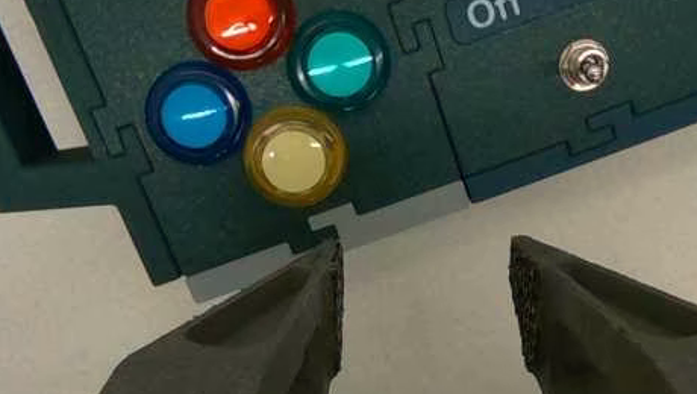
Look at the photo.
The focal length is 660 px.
Input: Estimate depth: point x=302, y=156. Use millimetres.
Output: 205
Input: Can you tell me whether point x=76, y=262 or point x=464, y=65 is closer to the camera?
Output: point x=464, y=65
Input: Tell me how far into the scene point x=218, y=158 sits, measured from the camera. Use millimetres.
Output: 208
Input: Estimate the distance that separates point x=431, y=146 and point x=76, y=262. Use millimetres.
Output: 187
Input: Need depth of point x=228, y=173 from the camera. Use millimetres.
Output: 213
Input: please estimate depth for point x=582, y=55
Use millimetres.
Output: 203
Input: How much distance lies between point x=302, y=156 and point x=464, y=65, point to point in millimetres?
Output: 59
Input: What distance separates point x=431, y=146 from the camera in millimetres?
Output: 213
